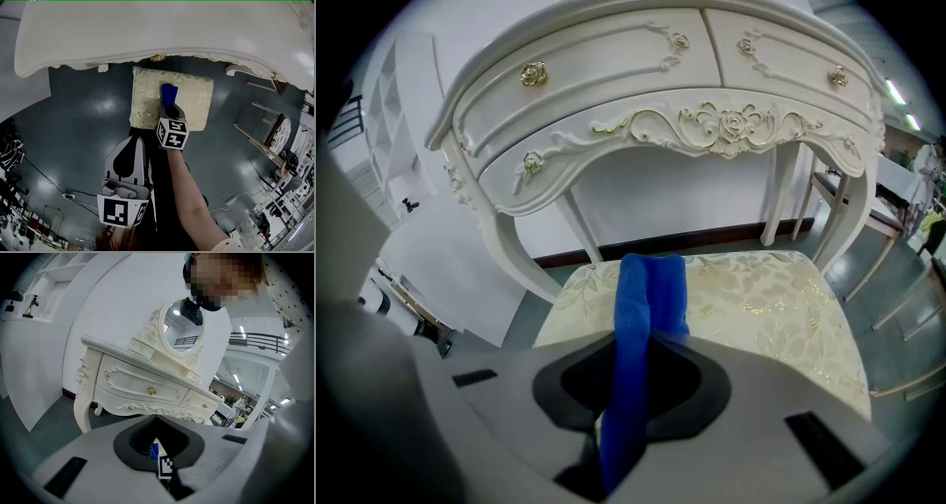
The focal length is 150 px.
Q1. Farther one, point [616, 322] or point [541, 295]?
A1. point [541, 295]

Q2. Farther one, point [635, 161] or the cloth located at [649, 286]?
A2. point [635, 161]

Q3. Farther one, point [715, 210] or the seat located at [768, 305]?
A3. point [715, 210]

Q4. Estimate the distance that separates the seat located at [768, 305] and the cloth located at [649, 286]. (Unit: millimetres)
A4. roughly 106 millimetres

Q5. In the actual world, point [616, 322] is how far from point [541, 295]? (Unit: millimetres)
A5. roughly 386 millimetres

